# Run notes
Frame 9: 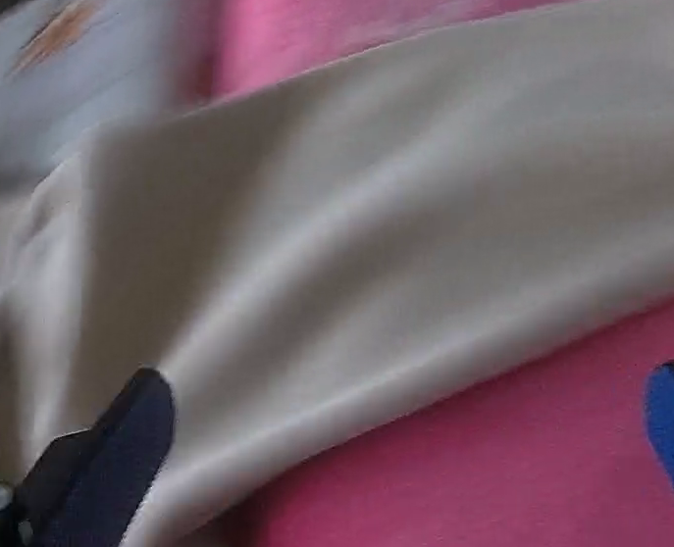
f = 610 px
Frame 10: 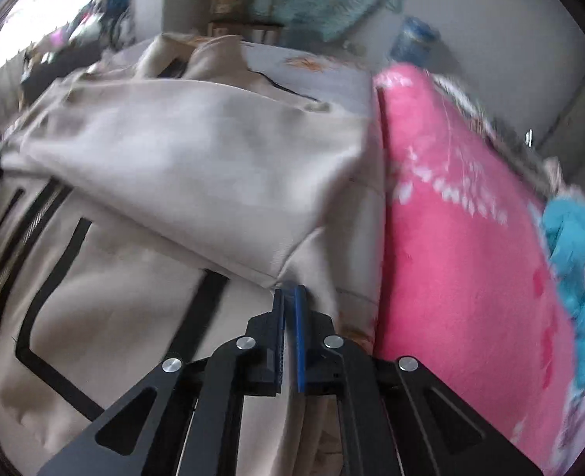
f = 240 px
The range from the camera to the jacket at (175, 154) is sixteen centimetres.
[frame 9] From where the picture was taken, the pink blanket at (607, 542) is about fifteen centimetres away.
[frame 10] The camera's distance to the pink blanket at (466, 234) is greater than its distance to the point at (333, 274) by three centimetres.
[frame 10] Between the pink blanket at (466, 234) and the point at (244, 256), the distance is nineteen centimetres.
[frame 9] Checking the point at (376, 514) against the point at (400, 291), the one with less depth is the point at (376, 514).
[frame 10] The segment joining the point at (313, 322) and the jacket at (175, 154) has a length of fifteen centimetres.
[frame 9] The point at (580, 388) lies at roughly seventeen centimetres from the camera.
